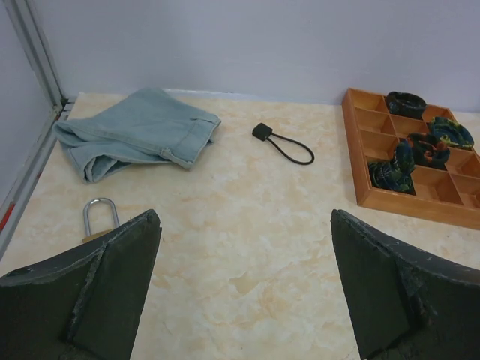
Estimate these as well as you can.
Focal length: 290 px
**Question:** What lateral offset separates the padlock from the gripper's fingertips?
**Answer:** left by 8.7 inches

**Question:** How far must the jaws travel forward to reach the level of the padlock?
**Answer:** about 7.5 inches

